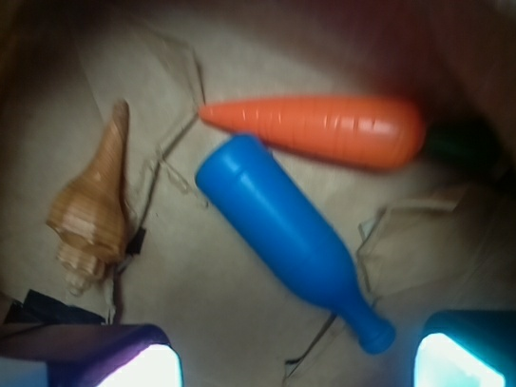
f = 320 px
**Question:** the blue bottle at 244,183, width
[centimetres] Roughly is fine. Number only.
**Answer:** 3

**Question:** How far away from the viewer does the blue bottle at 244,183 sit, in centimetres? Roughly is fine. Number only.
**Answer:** 12

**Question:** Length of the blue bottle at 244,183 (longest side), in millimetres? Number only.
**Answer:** 114

